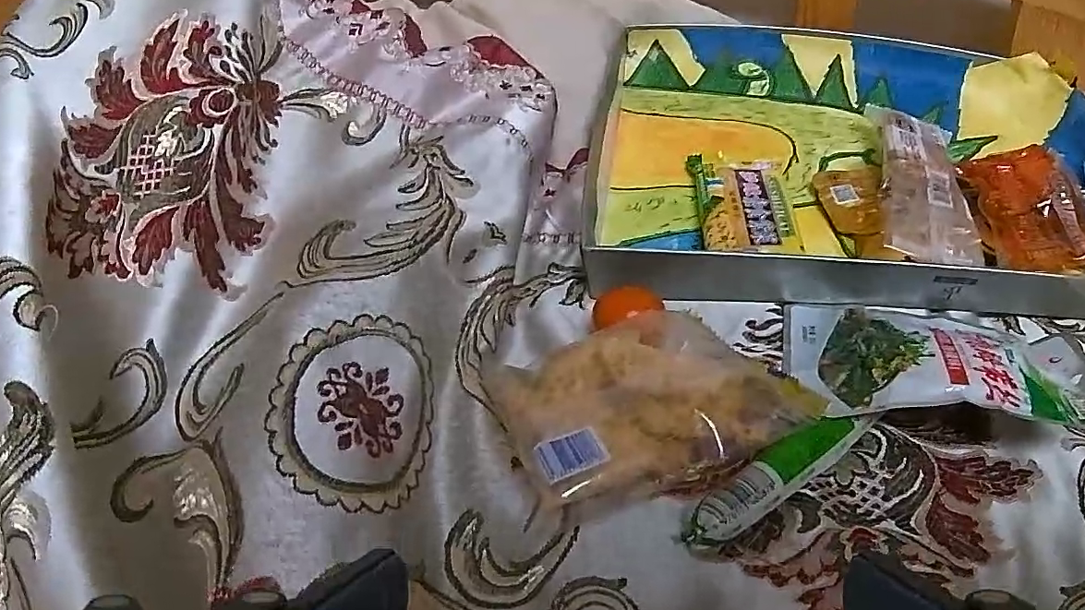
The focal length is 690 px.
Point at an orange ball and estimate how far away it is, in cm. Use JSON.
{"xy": [626, 305], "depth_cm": 29.6}
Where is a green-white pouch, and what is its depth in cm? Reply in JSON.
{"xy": [954, 363], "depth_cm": 26.0}
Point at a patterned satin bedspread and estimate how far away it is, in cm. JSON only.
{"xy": [188, 266], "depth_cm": 23.6}
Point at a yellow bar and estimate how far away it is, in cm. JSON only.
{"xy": [751, 206], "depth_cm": 35.4}
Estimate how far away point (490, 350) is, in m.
0.269
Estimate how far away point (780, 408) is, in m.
0.249
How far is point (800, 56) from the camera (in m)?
0.448
